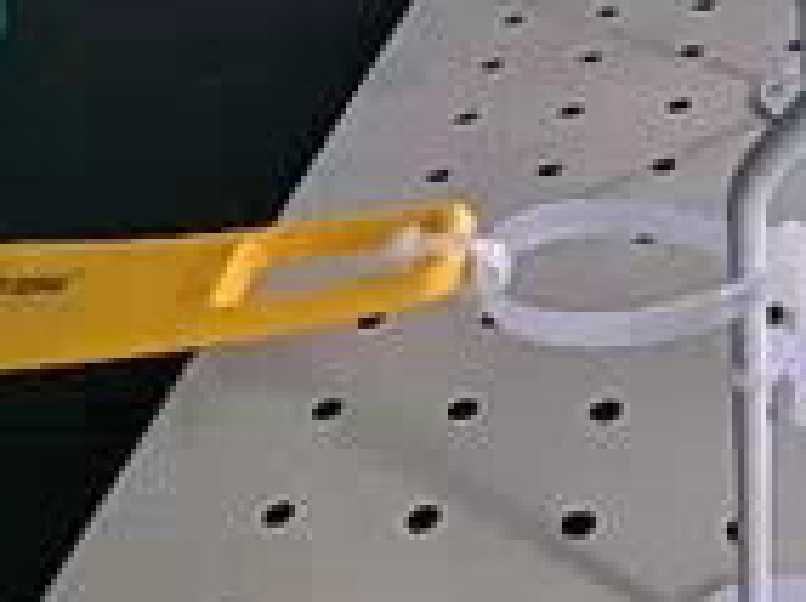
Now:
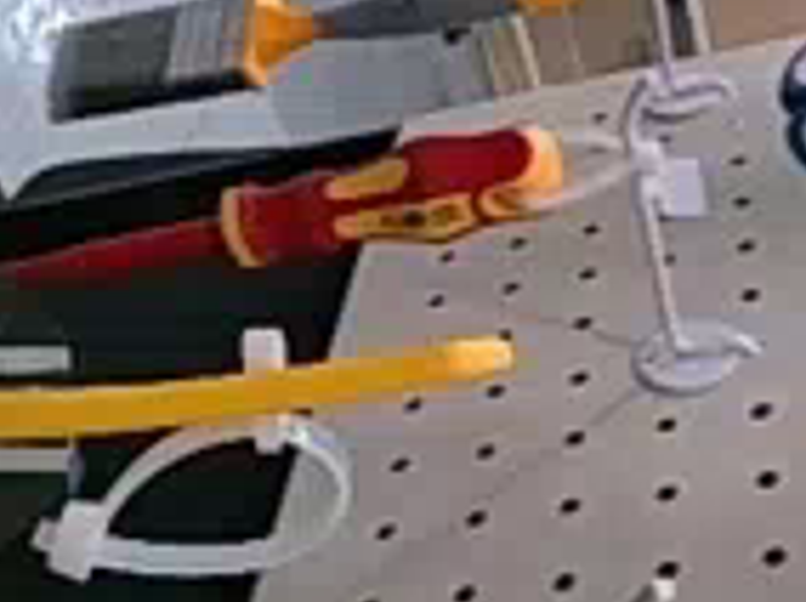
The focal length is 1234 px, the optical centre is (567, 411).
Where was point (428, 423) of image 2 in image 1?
[482, 136]
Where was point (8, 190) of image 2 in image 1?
out of view
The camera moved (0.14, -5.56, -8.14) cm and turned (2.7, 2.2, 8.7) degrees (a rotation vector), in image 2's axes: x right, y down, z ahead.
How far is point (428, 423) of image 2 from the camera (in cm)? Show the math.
Same point in image 1: (482, 136)
Lens distortion: small
With the camera's turn undone = (482, 136) rotated by (-2.7, -2.2, -8.7) degrees = (399, 215)
Parallax in y = 215 - 423 = -208 px
Pixels from centre = 215 - 411 = -196 px
Depth = (focal length × move down - pixels from centre × move ahead) / parallax = (1234 × (-5.56) - (-196) × (-8.14)) / (-208) = (-6861.04 - 1595.44) / (-208) = -8456.48 / (-208) = 40.7 cm
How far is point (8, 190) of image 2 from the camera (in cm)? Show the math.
Same point in image 1: out of view, so can't triangulate
Depth ≈ 65.2 cm
